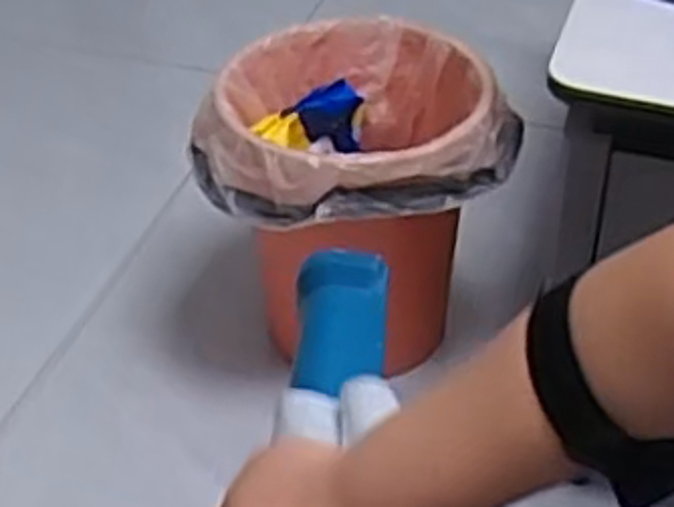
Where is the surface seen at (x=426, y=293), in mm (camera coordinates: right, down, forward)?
(82, 37, 1062)

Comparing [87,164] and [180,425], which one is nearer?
[180,425]

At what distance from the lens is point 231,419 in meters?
1.02

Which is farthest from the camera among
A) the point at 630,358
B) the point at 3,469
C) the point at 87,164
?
the point at 87,164

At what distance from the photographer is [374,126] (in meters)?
1.08

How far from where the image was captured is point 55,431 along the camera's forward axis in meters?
1.04

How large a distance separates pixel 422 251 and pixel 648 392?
63.2cm

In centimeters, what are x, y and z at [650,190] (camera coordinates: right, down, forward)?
(20.5, -4.1, 75.2)

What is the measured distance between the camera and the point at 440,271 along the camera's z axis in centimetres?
105.4

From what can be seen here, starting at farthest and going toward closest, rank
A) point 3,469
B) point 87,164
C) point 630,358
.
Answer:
point 87,164 > point 3,469 > point 630,358

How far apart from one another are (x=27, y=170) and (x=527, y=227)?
62.9 centimetres

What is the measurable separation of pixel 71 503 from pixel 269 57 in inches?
16.49

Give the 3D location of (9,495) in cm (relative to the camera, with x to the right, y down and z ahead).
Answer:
(-27.5, 20.2, 98.7)

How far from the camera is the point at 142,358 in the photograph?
1101 millimetres

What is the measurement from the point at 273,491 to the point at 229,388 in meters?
0.53

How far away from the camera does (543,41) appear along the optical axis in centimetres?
177.0

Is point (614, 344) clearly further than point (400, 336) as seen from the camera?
No

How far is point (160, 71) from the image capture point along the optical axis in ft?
4.90

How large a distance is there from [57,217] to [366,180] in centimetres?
62.5

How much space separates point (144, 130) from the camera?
4.733 feet

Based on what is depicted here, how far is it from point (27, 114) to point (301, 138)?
0.58m

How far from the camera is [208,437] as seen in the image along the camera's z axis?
1.00 m
